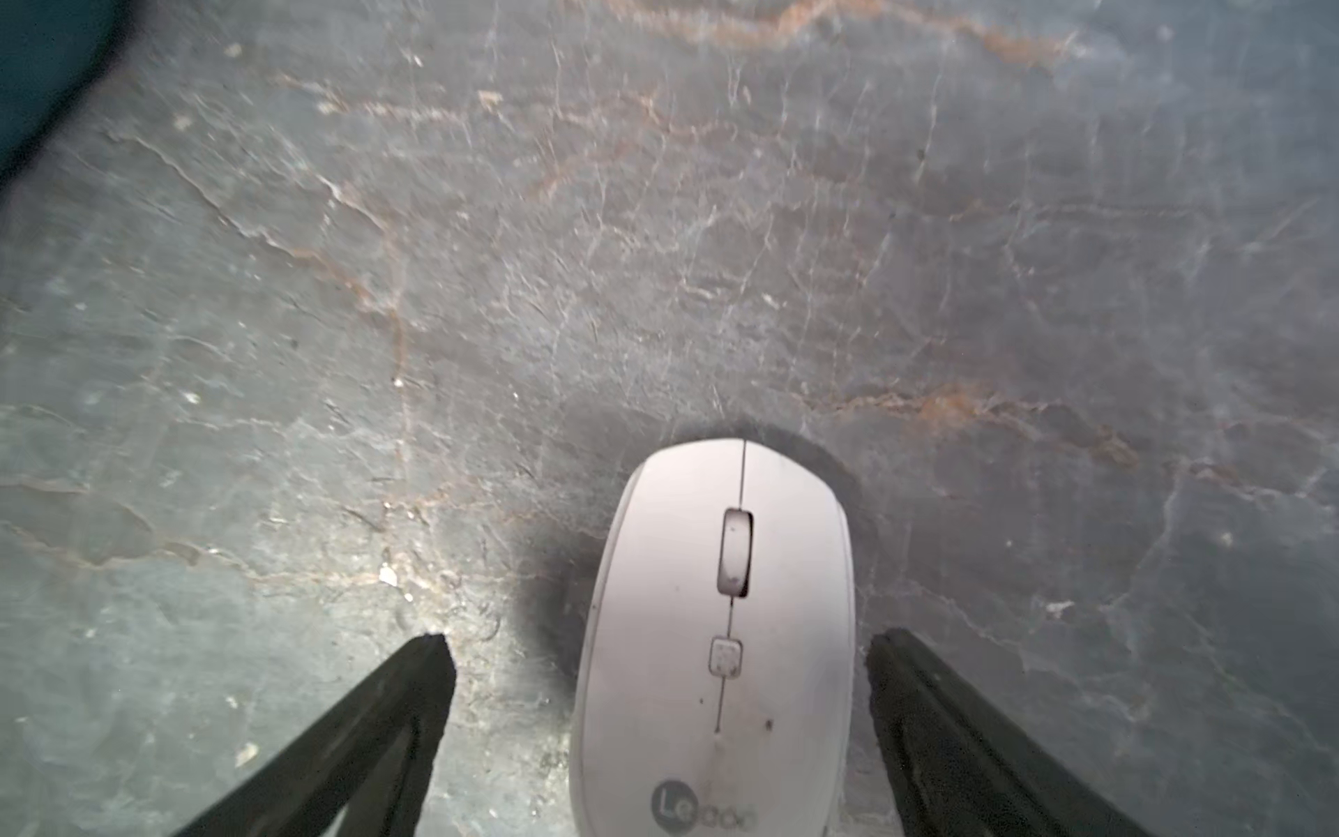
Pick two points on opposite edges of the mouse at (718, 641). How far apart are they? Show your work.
Actual span ≈ 5.8 cm
Opposite edges: (586, 631), (855, 652)
Span in pixels = √((855 − 586)² + (652 − 631)²) = 270 px
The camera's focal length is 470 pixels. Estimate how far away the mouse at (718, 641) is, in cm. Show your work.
Distance = focal length × actual span / span in pixels = 470 × 5.8 / 270 = 10.1 cm
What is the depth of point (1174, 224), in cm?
13.3
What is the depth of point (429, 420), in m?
0.130
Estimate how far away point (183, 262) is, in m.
0.135
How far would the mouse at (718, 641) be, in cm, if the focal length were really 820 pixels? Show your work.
Distance = focal length × actual span / span in pixels = 820 × 5.8 / 270 = 17.6 cm
